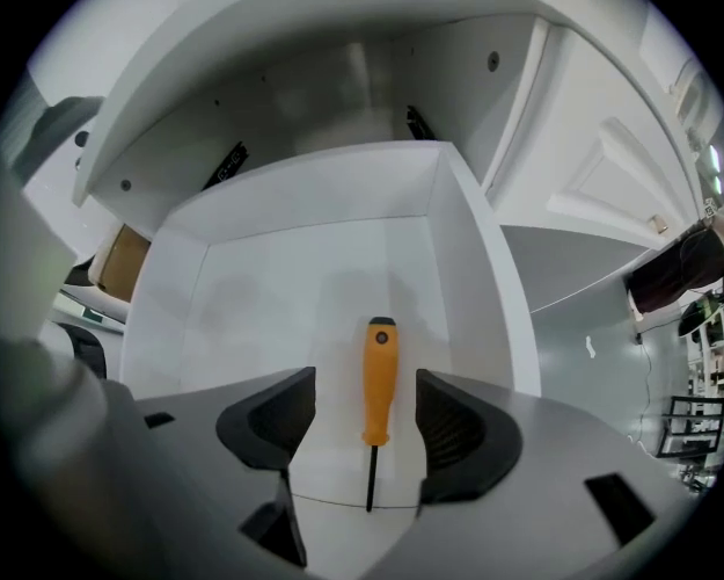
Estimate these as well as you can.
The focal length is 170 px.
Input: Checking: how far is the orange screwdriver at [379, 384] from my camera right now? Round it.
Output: About 12 cm from the camera.
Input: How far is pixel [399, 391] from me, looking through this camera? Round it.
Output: I'd estimate 13 cm.
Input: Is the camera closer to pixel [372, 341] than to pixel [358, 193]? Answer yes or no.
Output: yes
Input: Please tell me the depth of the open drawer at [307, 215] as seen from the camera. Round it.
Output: 18 cm from the camera.
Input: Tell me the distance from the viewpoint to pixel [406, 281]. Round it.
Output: It's about 16 cm away.
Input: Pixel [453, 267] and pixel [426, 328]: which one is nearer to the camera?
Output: Closer: pixel [453, 267]
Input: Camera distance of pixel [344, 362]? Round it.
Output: 15 cm from the camera.
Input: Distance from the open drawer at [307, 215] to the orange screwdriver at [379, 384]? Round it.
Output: About 17 cm apart.
